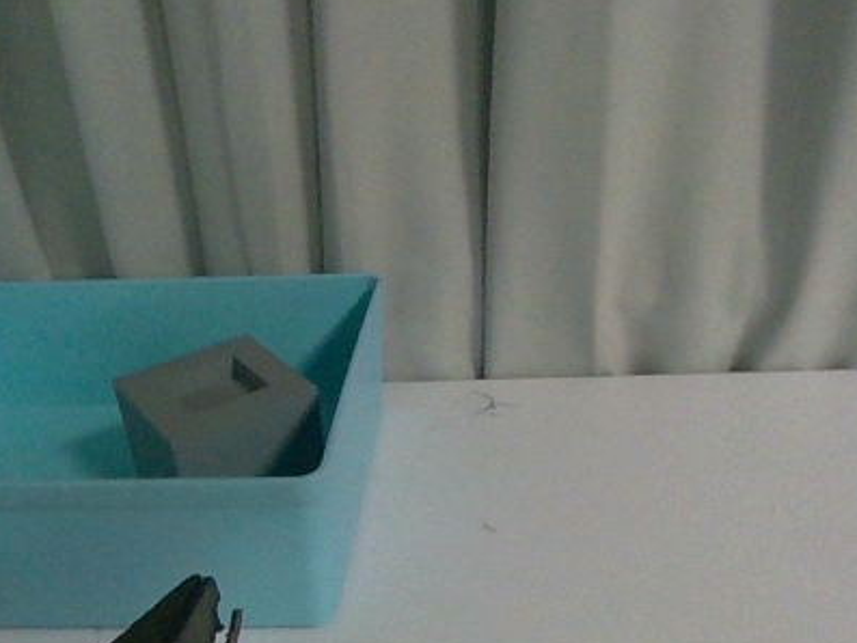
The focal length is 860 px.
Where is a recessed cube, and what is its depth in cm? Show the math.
Pixel: (225, 411)
Opposite edges: (120, 413), (317, 403)
Apparent size = √((317 - 120)² + (413 - 403)²) = 197 px
Real size ≈ 11.8 cm
Depth = focal length · real size / apparent size = 860 · 11.8 / 197 = 51.5 cm
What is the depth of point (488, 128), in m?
0.570
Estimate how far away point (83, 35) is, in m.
0.520
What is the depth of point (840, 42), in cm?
54.5
